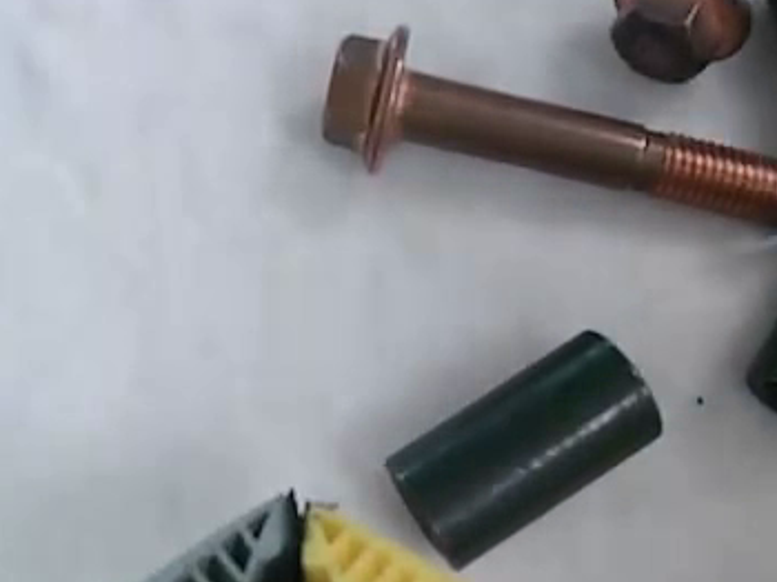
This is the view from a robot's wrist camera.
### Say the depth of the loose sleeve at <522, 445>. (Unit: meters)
Roughly 0.135 meters

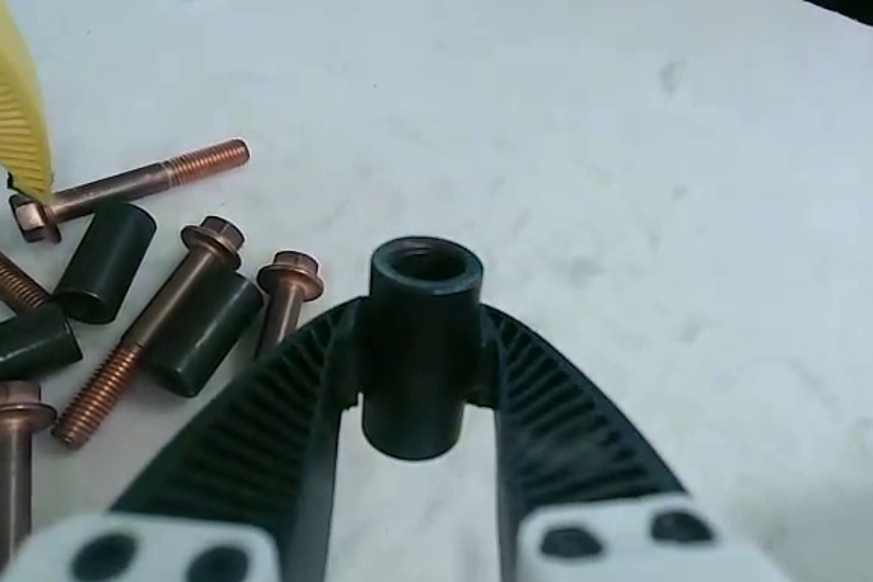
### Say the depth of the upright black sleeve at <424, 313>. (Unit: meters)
Roughly 0.119 meters

